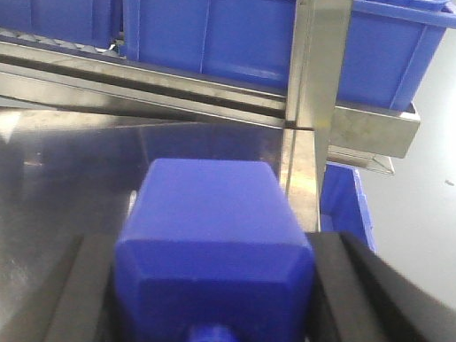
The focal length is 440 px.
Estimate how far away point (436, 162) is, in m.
1.745
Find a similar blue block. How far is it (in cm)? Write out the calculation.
Pixel: (214, 258)
Endpoints: (116, 265), (313, 265)
Size in pixels = 313 - 116 = 197 px
Real size: about 4.0 cm
Depth = focal length * real size / size in pixels = 440 * 4.0 / 197 = 8.9 cm
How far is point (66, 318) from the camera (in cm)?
8.1
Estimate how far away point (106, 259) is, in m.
0.097
